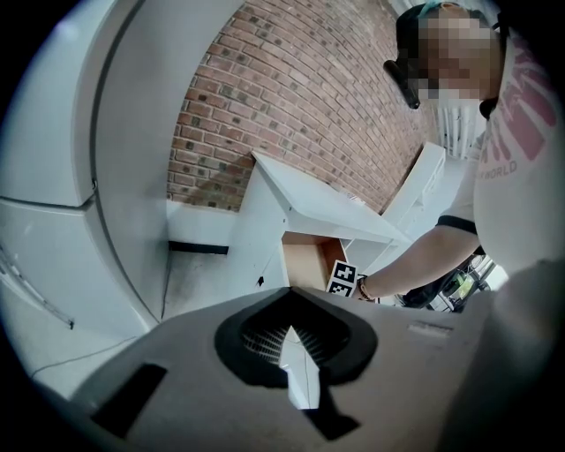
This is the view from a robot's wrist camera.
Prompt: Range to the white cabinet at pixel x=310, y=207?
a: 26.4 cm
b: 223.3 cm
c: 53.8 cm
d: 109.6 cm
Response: a

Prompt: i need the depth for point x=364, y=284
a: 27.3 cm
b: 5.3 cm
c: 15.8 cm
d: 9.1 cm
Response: a

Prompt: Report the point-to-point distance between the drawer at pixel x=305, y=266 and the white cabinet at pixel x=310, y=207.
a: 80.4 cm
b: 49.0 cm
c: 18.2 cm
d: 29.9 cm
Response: d

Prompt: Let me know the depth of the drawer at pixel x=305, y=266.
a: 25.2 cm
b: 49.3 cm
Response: b

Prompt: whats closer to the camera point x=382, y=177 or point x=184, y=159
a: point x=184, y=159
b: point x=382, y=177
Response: a

